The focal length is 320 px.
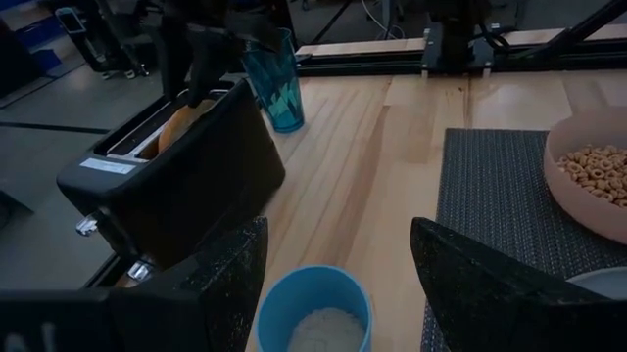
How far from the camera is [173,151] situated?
0.304m

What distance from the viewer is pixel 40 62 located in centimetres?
433.6

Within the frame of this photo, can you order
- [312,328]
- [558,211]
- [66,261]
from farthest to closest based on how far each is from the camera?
1. [66,261]
2. [558,211]
3. [312,328]

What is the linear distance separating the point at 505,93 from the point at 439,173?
23.7 centimetres

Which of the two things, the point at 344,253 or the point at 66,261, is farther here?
the point at 66,261

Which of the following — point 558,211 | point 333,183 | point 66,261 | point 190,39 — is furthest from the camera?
point 66,261

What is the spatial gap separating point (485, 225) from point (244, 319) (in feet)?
1.116

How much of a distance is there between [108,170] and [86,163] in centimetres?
3.7

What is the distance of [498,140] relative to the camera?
1.481 ft

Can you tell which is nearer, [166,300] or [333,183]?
[166,300]

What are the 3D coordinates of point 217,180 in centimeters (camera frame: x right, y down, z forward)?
(-11.2, 0.1, 35.7)

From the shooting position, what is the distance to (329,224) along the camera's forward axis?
1.307 ft

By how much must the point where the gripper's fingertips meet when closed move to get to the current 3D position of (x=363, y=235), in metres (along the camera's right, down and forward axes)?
(0.047, 0.047, 0.266)

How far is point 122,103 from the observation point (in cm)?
335.4

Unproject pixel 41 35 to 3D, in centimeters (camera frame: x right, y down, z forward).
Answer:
(-377.6, -198.3, 432.3)

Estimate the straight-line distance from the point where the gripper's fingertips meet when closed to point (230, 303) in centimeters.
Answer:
4.8

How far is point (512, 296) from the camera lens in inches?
2.36

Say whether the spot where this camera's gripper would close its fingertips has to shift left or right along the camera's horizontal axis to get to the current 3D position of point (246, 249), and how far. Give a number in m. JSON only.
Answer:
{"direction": "left", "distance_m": 0.028}

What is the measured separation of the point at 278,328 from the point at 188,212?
157 mm

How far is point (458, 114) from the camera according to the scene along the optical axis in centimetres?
51.8

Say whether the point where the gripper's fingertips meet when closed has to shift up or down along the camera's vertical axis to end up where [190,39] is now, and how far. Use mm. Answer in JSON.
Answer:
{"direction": "up", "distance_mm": 154}

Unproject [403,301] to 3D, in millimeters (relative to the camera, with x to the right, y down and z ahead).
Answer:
(85, 119, 307)

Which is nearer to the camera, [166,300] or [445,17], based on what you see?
[166,300]

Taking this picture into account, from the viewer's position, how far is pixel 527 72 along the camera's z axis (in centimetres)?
57.1

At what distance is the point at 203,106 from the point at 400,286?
28.8 cm

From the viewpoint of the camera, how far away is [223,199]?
372mm

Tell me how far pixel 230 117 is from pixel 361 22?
11.799 ft
